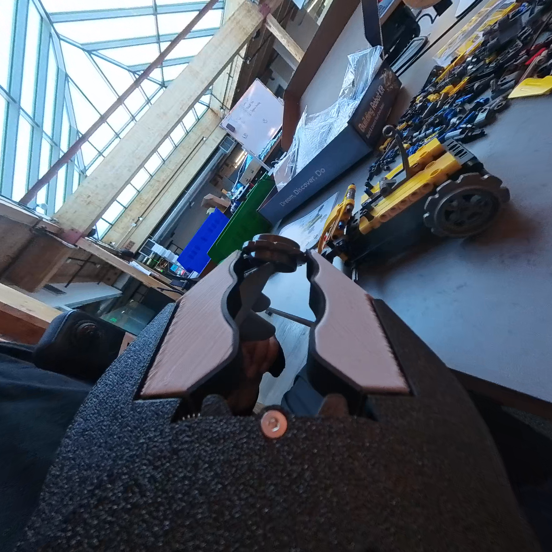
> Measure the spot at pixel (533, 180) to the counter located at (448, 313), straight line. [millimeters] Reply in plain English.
A straight line from the spot at pixel (533, 180) to the counter located at (448, 313) would be 94 mm long.
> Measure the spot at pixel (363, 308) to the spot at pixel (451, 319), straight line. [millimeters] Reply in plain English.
A straight line from the spot at pixel (363, 308) to the spot at pixel (451, 319) would be 74 mm long.
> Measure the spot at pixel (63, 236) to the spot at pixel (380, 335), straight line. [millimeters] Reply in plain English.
A straight line from the spot at pixel (63, 236) to the spot at pixel (380, 335) would be 5652 mm long.
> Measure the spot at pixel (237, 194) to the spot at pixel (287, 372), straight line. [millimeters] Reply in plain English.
A straight line from the spot at pixel (237, 194) to the spot at pixel (287, 372) would be 1034 mm long.
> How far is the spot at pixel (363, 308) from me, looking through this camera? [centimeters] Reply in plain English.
The depth of the spot at pixel (363, 308) is 9.1 cm.
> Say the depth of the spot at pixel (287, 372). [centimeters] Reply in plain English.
Measured from the camera, the spot at pixel (287, 372) is 138.3 cm away.
